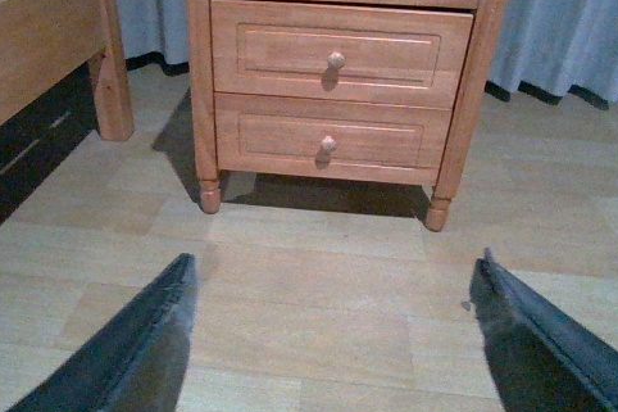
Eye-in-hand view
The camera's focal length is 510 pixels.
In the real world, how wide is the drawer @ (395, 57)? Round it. Maybe 5 inches.
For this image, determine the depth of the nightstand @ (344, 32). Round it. 29 inches.
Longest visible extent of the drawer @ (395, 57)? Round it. I make the drawer @ (395, 57) about 14 inches.
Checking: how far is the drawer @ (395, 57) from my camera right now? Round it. The depth is 30 inches.
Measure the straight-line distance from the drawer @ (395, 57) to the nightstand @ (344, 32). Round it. approx 3 inches
